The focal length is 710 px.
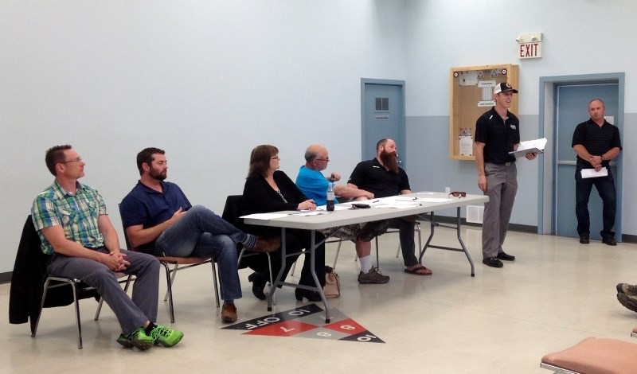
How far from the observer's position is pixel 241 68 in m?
7.27

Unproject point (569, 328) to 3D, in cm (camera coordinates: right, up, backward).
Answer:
(155, -87, -438)

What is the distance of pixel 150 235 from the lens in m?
4.55

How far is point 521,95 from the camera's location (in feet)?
26.7

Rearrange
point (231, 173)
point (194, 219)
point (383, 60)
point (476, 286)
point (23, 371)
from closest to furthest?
point (23, 371), point (194, 219), point (476, 286), point (231, 173), point (383, 60)

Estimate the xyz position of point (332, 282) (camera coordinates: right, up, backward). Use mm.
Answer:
(102, -703, -5207)

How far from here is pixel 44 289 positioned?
4.16 metres

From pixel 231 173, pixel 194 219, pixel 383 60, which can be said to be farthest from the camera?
pixel 383 60

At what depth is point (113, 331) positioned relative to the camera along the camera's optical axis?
4.47m

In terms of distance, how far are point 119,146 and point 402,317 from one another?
315 centimetres

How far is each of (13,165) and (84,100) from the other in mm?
823

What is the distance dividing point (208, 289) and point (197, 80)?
90.3 inches

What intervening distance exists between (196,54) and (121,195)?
1.56m

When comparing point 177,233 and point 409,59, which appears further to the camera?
point 409,59

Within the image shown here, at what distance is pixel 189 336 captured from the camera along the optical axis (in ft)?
14.1

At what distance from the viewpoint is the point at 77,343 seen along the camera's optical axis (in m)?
4.21

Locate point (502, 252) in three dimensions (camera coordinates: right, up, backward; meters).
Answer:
(1.68, -0.60, -6.52)

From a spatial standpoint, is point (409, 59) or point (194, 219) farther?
point (409, 59)

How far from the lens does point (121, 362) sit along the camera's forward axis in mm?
3854

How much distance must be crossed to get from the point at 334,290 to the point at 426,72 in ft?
14.8

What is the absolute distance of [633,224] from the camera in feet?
24.2

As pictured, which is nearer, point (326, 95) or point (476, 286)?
point (476, 286)

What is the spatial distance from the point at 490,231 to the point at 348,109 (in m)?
2.76
